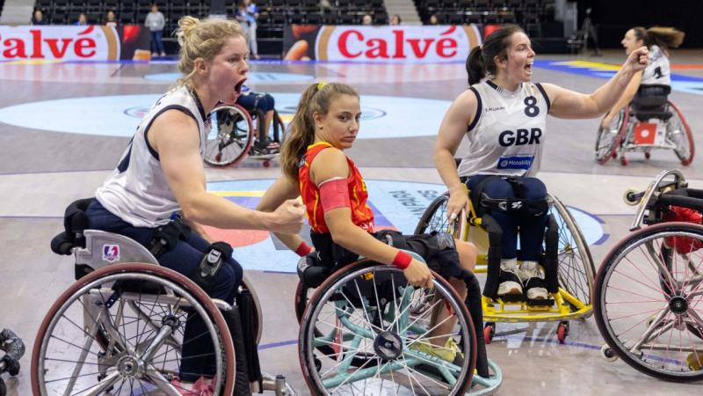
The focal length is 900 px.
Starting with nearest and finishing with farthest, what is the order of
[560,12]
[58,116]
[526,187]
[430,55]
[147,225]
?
[147,225] → [526,187] → [58,116] → [430,55] → [560,12]

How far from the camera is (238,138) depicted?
7.77 m

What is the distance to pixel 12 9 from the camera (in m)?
24.6

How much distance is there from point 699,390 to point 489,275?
3.00ft

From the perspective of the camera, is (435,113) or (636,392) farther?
(435,113)

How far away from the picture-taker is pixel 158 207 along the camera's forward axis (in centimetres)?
293

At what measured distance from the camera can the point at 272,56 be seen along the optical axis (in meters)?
22.9

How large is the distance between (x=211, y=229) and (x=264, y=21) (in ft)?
60.8

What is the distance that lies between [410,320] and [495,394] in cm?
65

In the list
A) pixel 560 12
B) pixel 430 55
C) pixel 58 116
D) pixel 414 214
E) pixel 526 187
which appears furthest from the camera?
pixel 560 12

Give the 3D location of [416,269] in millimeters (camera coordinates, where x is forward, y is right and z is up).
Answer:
(2838, 206, -226)

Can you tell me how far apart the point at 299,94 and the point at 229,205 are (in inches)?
442

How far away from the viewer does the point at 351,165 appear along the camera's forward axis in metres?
3.09

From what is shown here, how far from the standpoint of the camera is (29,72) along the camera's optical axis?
17.2 meters

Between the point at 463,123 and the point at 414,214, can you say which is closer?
the point at 463,123

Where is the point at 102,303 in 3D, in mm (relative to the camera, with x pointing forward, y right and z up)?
(2785, -770, -325)

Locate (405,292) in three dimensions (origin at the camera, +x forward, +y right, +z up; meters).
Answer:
(3.07, 0.18, -0.32)

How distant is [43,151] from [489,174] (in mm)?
5739

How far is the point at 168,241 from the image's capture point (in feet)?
9.46

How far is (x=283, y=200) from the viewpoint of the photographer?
3283mm

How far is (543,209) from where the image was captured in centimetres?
375

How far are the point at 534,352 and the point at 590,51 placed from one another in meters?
24.2

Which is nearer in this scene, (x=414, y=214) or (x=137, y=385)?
(x=137, y=385)
